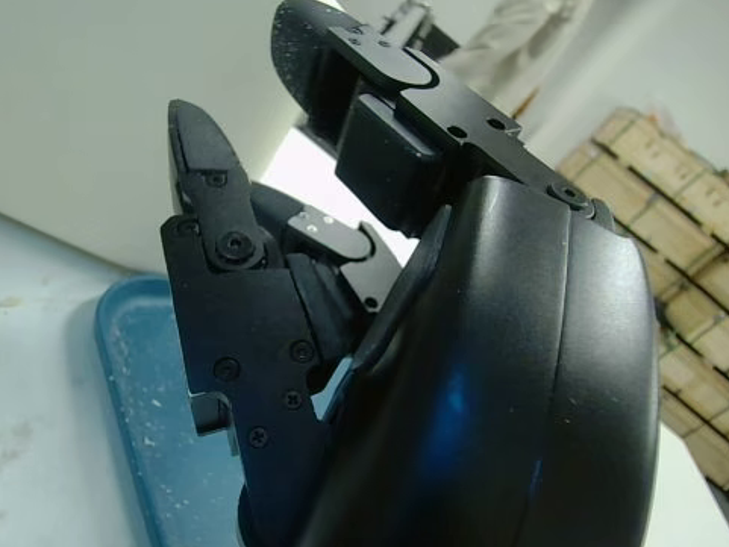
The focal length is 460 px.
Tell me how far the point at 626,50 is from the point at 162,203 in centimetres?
393.0

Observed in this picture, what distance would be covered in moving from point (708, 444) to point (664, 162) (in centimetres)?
188.3

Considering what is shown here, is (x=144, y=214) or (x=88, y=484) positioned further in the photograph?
(x=144, y=214)

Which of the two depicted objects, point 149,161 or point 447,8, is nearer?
point 149,161

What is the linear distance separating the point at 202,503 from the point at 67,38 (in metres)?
0.207

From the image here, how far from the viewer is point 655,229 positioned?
3.180 metres

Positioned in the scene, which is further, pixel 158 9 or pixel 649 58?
pixel 649 58

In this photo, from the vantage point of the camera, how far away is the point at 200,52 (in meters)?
0.199

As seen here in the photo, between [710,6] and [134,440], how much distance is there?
4.130 m

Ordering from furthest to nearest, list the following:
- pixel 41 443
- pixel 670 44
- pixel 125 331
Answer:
pixel 670 44 > pixel 125 331 > pixel 41 443

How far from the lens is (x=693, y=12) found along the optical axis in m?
3.122

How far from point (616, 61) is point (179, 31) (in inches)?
153.73

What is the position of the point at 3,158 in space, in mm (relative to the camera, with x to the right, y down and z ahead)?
(-173, -55, 206)

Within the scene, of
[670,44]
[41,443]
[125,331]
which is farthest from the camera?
[670,44]

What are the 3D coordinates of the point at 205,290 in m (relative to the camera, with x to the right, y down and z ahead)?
(-0.029, 0.003, 0.080)

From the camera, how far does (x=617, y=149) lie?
3.219m

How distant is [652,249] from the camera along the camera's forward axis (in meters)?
3.211

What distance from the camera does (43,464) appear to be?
161mm

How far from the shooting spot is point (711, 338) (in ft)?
10.046

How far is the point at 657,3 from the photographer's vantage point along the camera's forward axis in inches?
126.43

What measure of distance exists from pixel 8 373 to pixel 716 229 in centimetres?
369.7

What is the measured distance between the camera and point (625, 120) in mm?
3183

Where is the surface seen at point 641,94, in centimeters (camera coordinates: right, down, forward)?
(190.1, -122.9, 328.0)
